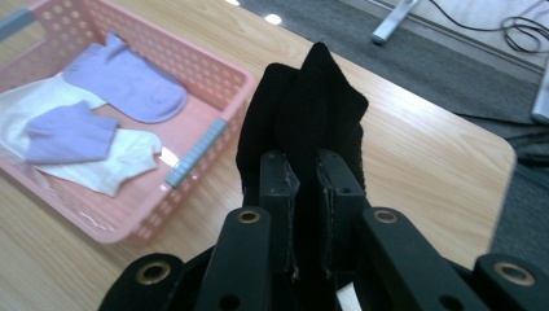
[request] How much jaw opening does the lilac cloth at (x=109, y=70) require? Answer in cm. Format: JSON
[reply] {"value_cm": 7.8}
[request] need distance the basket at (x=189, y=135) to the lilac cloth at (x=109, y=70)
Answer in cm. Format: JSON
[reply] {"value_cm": 15.8}
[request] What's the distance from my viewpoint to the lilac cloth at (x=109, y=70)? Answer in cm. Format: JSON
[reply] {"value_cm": 39.0}
